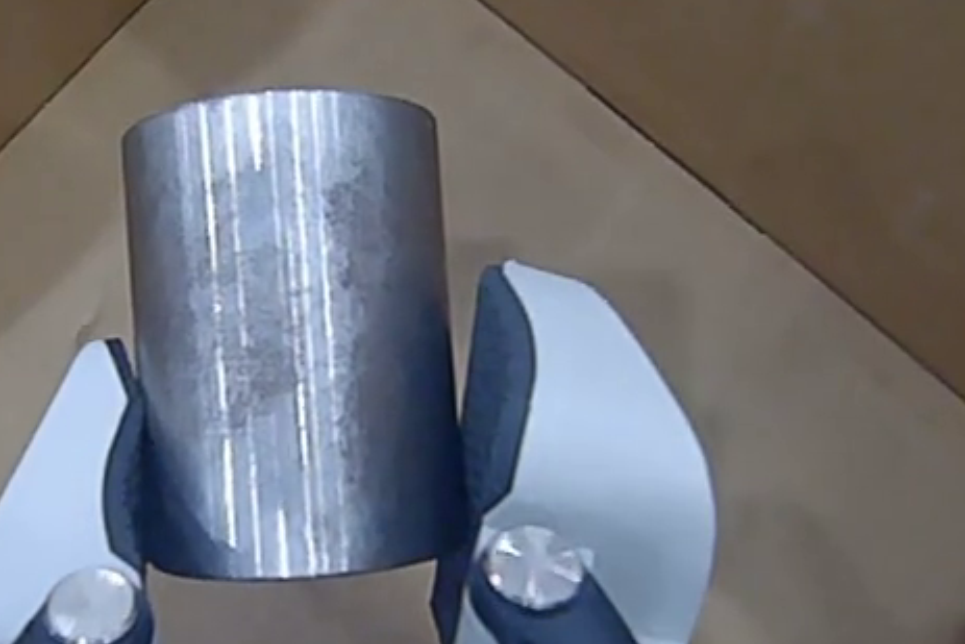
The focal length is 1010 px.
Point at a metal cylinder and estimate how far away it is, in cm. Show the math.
Position in the image: (292, 326)
Opposite edges: (279, 90), (306, 575)
Apparent size = sqrt((306 - 279)^2 + (575 - 90)^2) = 486 px
Physical size: about 5.2 cm
Distance = focal length * physical size / apparent size = 1010 * 5.2 / 486 = 10.8 cm
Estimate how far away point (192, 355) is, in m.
0.111
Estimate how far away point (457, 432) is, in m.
0.113
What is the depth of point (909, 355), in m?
0.229
